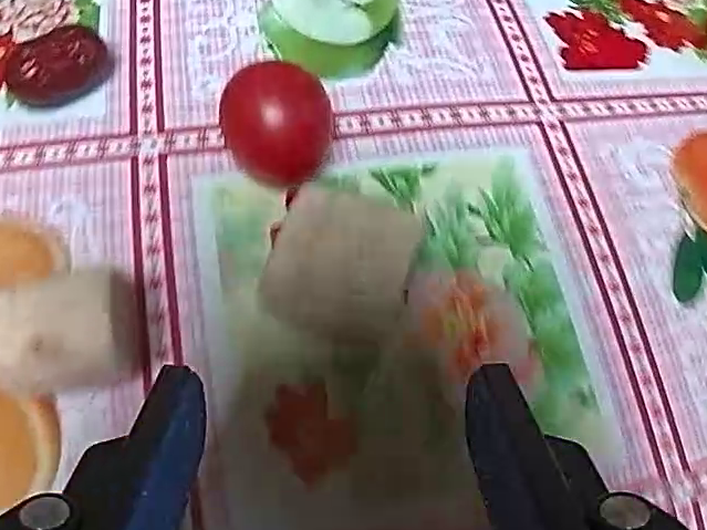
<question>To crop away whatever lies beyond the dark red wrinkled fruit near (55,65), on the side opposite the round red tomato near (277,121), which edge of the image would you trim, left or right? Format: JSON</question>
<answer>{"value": "left"}</answer>
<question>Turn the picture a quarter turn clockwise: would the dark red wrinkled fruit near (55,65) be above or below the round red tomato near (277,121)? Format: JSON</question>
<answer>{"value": "above"}</answer>
